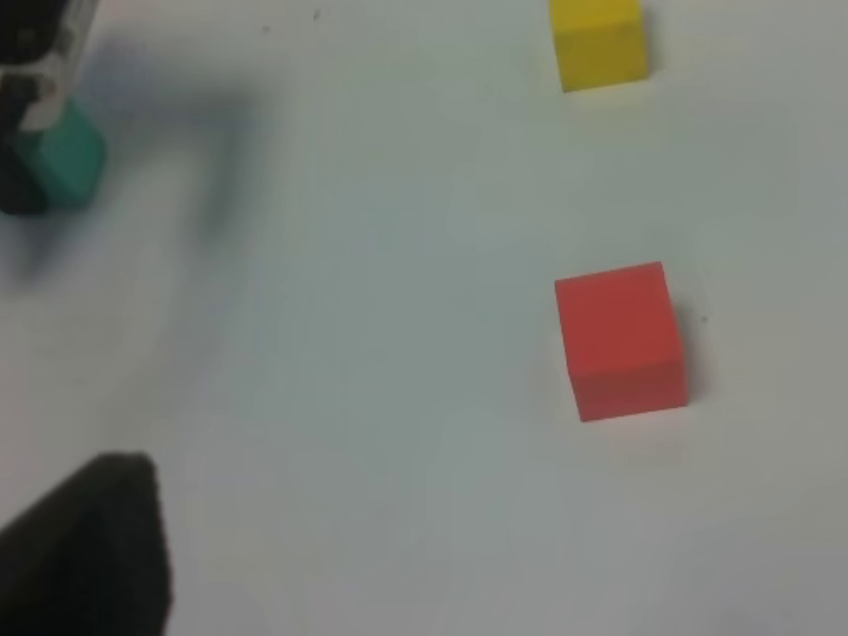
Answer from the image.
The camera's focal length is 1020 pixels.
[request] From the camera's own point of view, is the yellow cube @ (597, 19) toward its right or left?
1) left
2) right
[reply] 2) right
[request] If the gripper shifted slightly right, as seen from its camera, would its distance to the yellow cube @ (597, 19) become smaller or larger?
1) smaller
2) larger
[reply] 1) smaller
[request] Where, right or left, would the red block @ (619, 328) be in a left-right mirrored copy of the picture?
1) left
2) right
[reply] 1) left
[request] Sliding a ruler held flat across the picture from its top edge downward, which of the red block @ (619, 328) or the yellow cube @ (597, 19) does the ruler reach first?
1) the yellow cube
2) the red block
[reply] 1) the yellow cube
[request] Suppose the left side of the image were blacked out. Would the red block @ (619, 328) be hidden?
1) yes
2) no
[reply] 2) no
